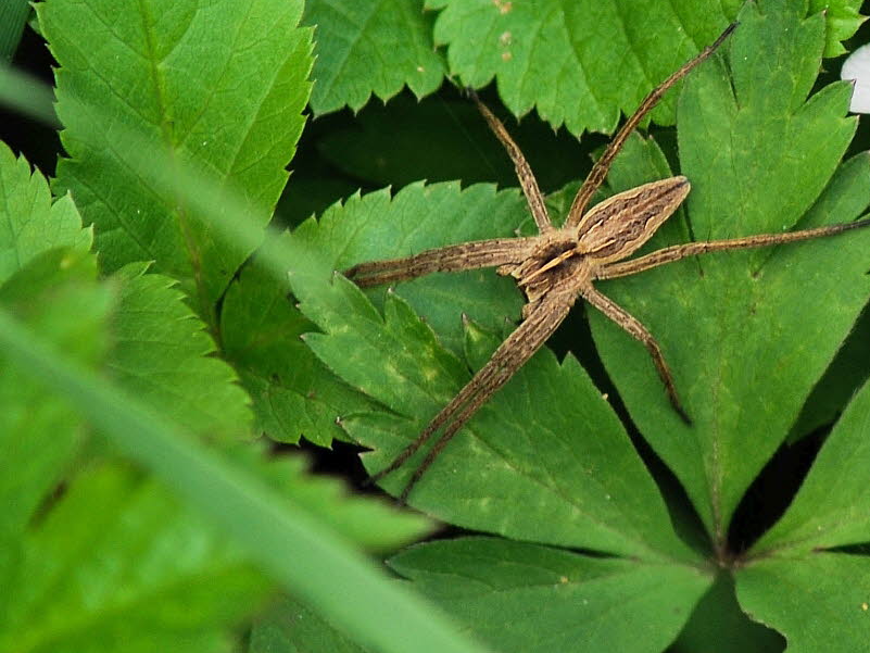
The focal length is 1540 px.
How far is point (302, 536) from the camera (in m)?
0.07
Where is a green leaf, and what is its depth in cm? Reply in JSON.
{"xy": [746, 294], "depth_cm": 10.4}
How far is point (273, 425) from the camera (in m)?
0.10
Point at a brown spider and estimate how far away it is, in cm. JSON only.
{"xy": [566, 264], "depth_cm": 10.7}
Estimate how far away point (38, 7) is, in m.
0.10
